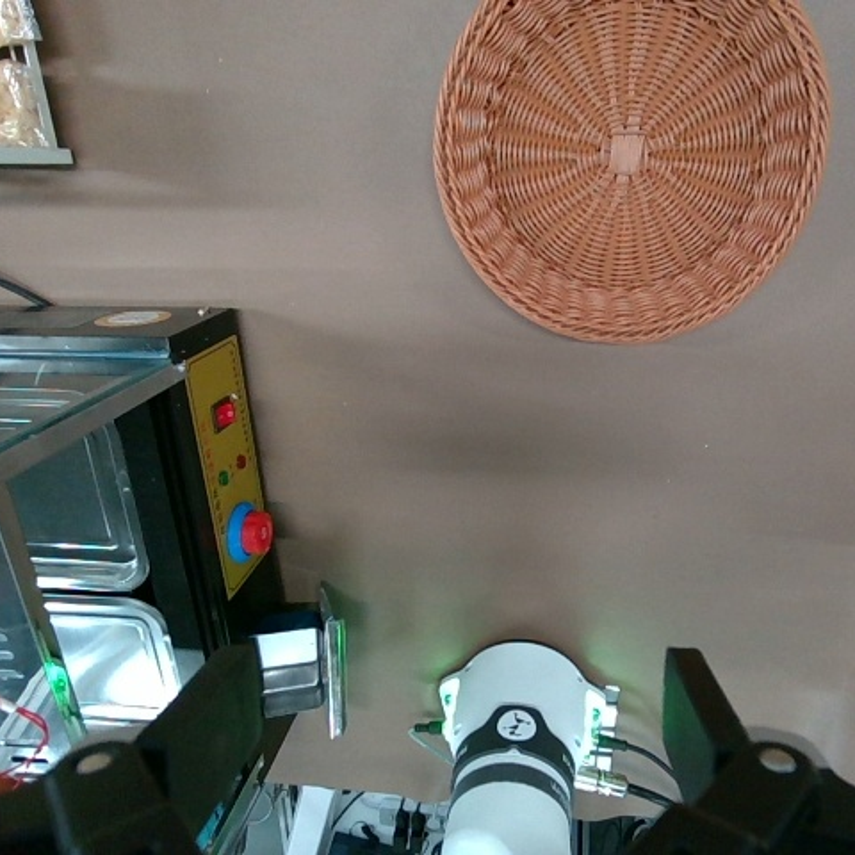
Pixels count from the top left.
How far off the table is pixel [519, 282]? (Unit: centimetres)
4.5 cm.
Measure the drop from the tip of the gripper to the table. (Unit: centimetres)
49.1 cm.
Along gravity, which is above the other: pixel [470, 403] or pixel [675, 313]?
Pixel [675, 313].
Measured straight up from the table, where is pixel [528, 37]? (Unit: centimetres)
1.9 cm.
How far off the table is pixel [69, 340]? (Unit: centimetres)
12.1 cm.
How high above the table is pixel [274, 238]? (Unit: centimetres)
0.0 cm.
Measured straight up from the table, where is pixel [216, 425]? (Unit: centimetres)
7.9 cm.
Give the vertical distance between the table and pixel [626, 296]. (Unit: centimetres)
2.3 cm.
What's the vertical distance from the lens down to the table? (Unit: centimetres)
62.1 cm.
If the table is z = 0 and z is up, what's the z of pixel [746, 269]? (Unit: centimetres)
4.6 cm.
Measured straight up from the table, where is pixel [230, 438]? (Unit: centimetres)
5.9 cm.
